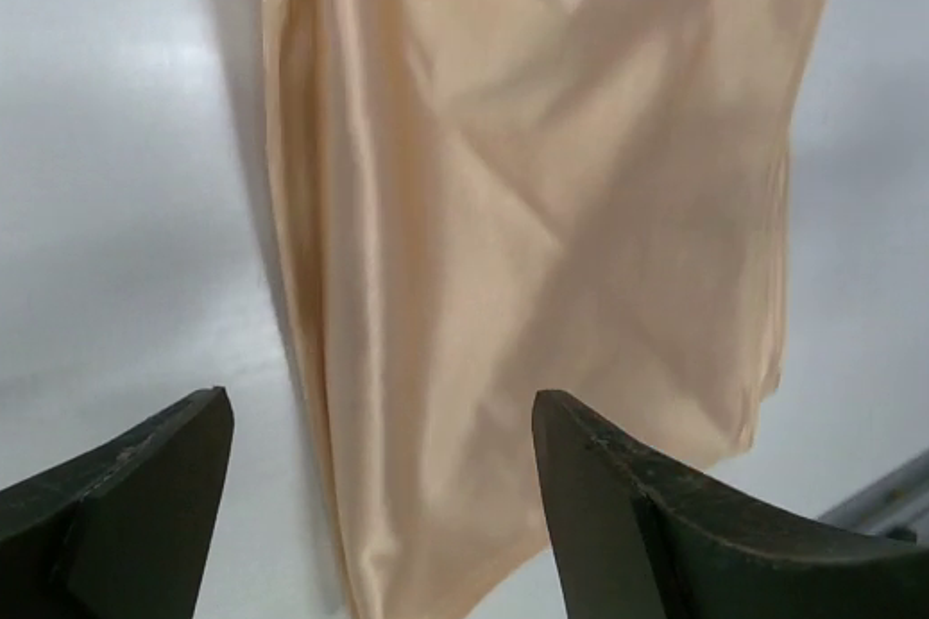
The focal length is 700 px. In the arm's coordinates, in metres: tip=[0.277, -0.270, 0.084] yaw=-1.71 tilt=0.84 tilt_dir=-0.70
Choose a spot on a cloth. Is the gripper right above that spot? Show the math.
Cloth: pixel (532, 84)
Going straight down, the gripper lands at: (264, 337)
Error right in the image: about 0.098 m
Error up in the image: about 0.077 m
Image right, in the arm's axes = (cos(yaw), sin(yaw)) = (cos(-1.71), sin(-1.71)) = (-0.139, -0.990)
Image up, in the arm's axes = (-sin(yaw), cos(yaw)) = (0.990, -0.139)
Move = error right * image right + error up * image up = 0.098 * (-0.139, -0.990) + 0.077 * (0.990, -0.139) = (0.063, -0.108) m
Goal = tip + move = (0.277, -0.270) + (0.063, -0.108) = (0.340, -0.378) m
Length of the move = sqrt(0.063^2 + (-0.108)^2) = 0.125 m
Lined up (within 0.02 m)? 0.125 >= 0.02, so no
